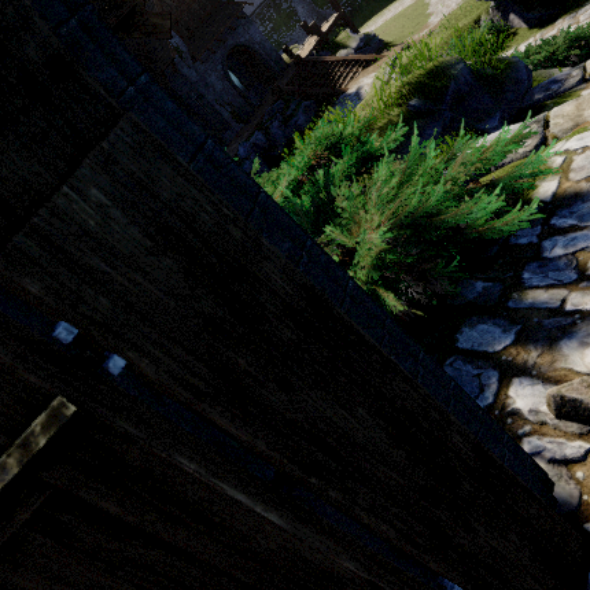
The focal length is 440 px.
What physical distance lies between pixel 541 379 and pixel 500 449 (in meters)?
0.72

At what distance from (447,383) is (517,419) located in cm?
86

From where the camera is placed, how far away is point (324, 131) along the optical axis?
512 cm

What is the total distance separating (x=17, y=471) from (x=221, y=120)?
3081 centimetres

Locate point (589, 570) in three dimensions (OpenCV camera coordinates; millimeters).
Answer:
(984, 931, 1703)

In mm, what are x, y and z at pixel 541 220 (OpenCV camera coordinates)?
(1568, -500, 3058)

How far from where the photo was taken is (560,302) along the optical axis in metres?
2.50

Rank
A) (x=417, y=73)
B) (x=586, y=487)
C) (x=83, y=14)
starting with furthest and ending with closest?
(x=417, y=73) > (x=586, y=487) > (x=83, y=14)

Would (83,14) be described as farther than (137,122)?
Yes

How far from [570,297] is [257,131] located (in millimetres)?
23129

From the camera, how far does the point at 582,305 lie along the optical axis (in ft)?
7.93

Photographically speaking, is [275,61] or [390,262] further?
[275,61]

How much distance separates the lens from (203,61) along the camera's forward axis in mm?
26000

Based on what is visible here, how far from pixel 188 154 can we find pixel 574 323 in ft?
7.09

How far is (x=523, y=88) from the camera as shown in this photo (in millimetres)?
7683

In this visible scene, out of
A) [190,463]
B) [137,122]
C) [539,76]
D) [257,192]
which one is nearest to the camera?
[190,463]

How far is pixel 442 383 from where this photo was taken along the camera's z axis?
4.92 feet

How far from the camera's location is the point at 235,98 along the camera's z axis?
89.6 feet

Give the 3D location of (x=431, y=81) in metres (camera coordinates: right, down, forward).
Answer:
(2.31, -3.73, 7.78)

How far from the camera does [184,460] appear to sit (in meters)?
0.68

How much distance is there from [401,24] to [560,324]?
36.3 m

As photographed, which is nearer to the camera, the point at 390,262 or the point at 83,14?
the point at 83,14

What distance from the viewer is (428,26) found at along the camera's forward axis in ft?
90.3
